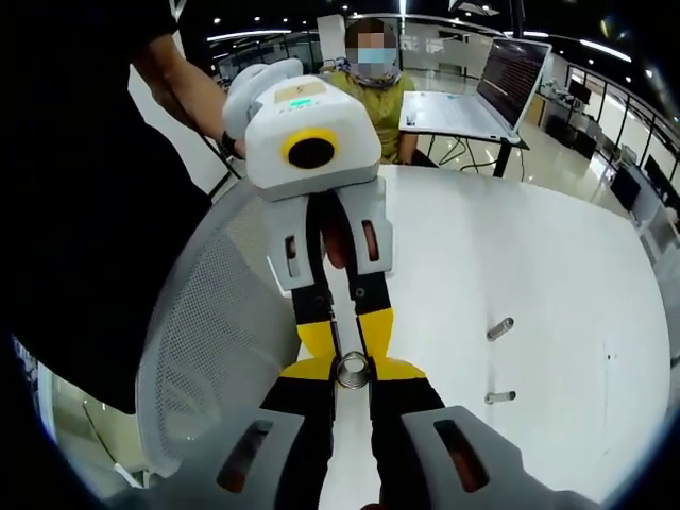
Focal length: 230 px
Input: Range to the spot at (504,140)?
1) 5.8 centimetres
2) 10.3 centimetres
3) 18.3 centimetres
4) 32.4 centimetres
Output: 4)
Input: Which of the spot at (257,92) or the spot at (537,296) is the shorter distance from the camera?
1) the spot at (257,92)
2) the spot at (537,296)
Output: 1)
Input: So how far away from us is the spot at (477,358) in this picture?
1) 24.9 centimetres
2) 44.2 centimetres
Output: 1)
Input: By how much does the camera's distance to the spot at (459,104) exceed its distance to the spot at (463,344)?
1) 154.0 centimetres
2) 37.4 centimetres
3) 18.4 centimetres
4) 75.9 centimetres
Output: 3)
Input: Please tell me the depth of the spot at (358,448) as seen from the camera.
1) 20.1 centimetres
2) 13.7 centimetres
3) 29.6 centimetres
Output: 1)
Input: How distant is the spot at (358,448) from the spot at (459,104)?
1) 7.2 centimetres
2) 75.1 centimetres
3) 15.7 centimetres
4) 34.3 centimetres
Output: 2)
